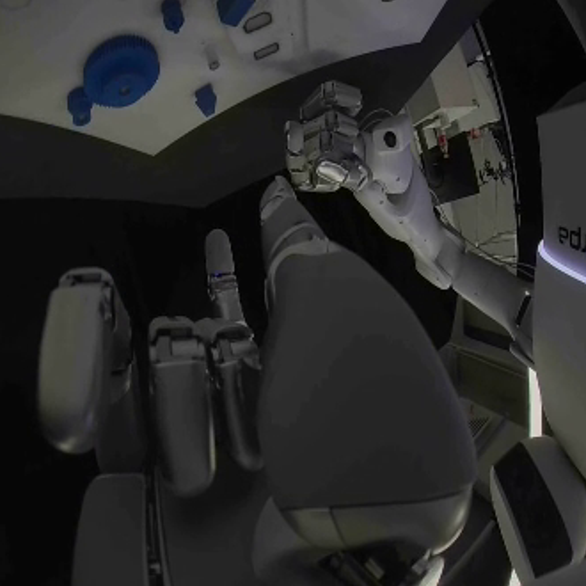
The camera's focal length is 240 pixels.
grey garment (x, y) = Can't see any grey garment.
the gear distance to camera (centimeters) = 11.4
